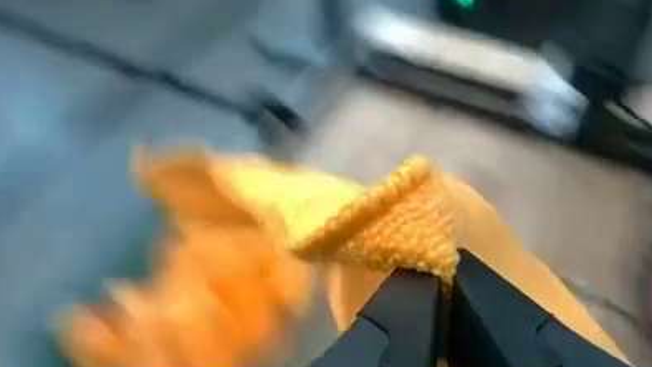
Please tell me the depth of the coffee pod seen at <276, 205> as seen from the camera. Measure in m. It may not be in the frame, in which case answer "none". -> none
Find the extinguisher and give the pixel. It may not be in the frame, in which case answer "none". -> none
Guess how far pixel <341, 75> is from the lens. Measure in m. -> 0.874
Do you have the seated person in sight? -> no
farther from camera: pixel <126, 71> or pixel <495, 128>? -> pixel <126, 71>
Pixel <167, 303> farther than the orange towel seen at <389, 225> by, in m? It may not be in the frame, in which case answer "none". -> 0.400
